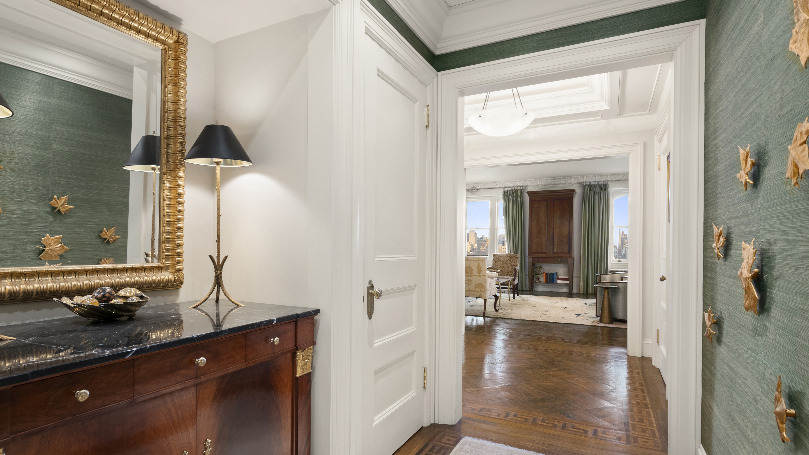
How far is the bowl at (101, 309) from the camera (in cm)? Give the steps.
Edges: (53, 300), (148, 298)
Real size ≈ 35.4 cm
Size in pixels = √((148 − 53)² + (300 − 298)²) = 95 px
Focal length ≈ 410 px
Depth = focal length × real size / size in pixels = 410 × 35.4 / 95 = 152.8 cm
